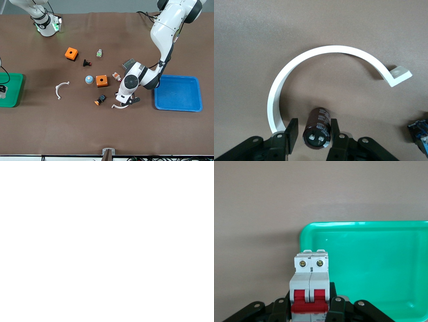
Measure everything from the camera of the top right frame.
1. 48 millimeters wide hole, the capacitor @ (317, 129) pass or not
Yes.
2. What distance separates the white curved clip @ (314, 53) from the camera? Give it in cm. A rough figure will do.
14 centimeters.
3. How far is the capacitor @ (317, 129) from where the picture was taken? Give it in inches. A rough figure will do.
5 inches.
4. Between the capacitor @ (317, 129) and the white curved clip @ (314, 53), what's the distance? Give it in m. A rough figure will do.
0.08 meters.
